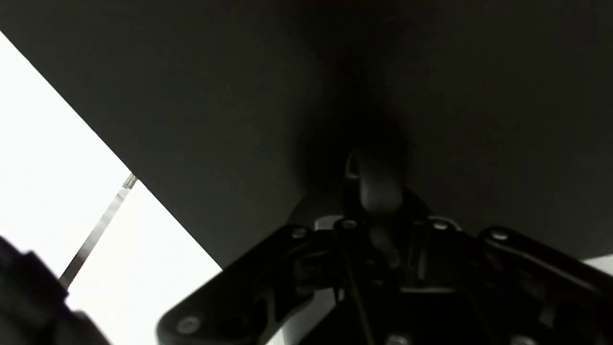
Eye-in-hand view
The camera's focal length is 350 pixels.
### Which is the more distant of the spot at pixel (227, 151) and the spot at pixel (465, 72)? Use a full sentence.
Of the spot at pixel (227, 151) and the spot at pixel (465, 72), the camera is farther from the spot at pixel (227, 151).

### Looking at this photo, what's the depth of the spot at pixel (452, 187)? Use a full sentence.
The camera is separated from the spot at pixel (452, 187) by 254 millimeters.

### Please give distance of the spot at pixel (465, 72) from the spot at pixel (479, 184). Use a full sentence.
In the real scene, the spot at pixel (465, 72) and the spot at pixel (479, 184) are separated by 90 millimeters, point to point.

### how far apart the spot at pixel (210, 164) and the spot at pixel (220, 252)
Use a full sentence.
The estimated distance from the spot at pixel (220, 252) to the spot at pixel (210, 164) is 98 millimeters.

